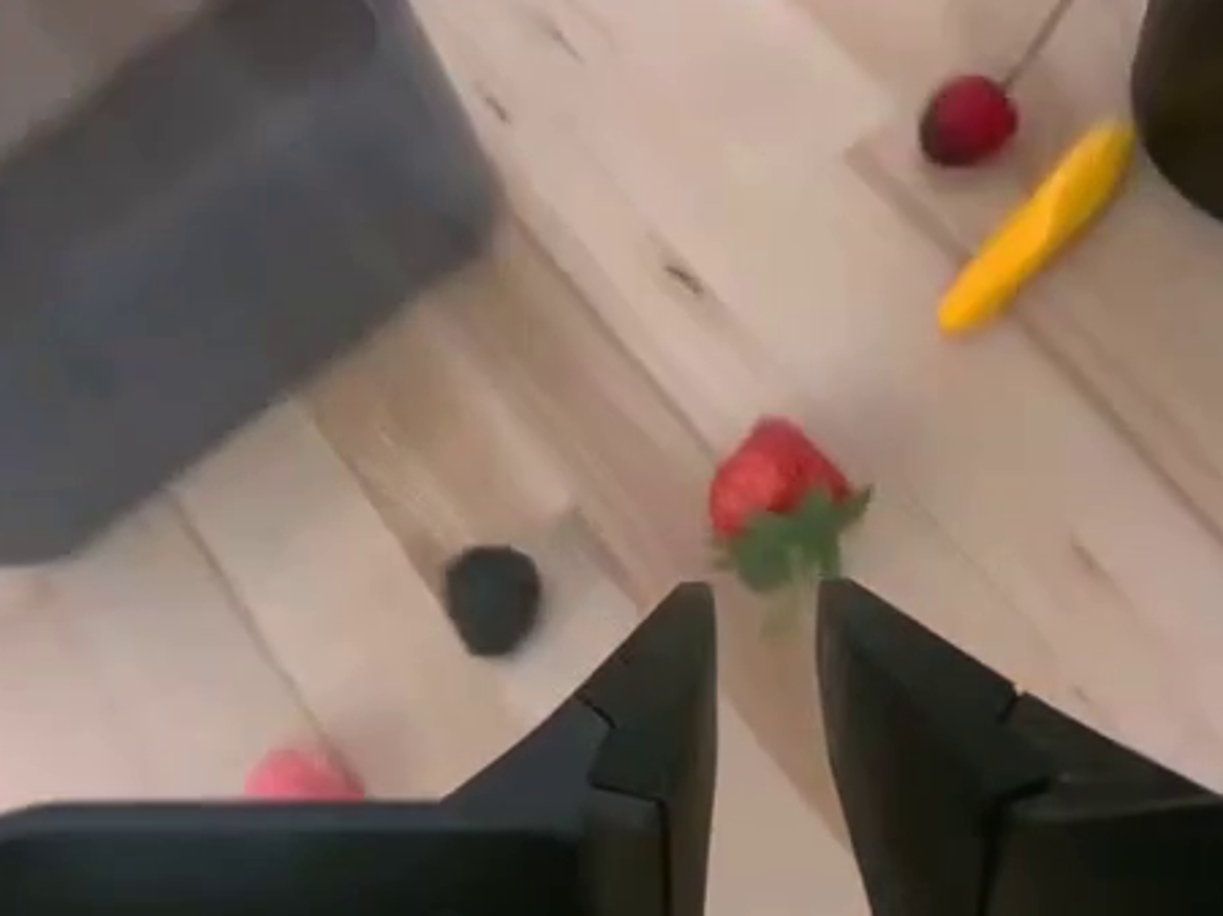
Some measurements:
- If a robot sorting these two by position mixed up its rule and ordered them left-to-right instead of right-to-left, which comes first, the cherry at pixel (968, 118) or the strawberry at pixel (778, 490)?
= the strawberry
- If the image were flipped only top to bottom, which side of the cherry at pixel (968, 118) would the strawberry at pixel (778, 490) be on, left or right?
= left
